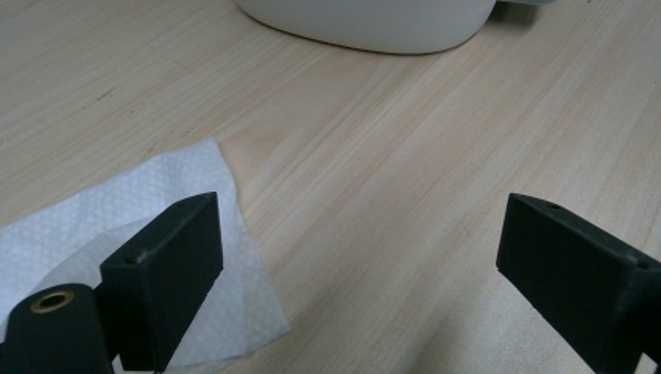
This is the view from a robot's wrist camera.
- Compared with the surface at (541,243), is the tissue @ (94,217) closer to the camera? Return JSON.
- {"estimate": false}
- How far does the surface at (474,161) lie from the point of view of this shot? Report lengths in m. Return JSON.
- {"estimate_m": 0.160}
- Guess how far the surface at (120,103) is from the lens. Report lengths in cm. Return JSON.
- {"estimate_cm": 19.4}
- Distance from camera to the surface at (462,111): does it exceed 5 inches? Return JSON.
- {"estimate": true}
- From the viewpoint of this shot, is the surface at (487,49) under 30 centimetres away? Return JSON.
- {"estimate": true}
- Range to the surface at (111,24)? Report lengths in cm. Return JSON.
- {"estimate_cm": 23.7}
